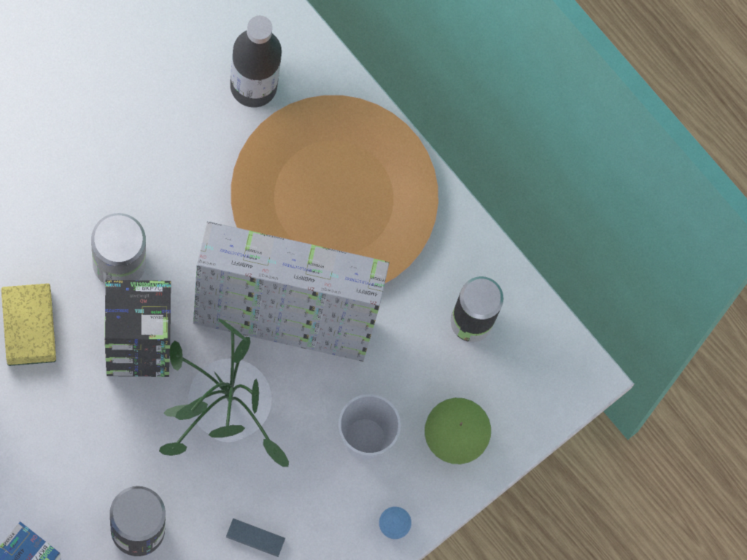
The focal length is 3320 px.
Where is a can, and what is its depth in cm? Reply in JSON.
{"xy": [137, 520], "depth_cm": 392.0}
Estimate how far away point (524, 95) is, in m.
4.08
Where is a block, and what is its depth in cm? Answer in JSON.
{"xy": [255, 537], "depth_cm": 403.4}
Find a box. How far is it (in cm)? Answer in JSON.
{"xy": [287, 291], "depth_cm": 384.7}
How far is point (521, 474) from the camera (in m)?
4.09
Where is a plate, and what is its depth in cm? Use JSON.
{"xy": [338, 180], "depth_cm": 416.0}
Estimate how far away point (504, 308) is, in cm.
413.8
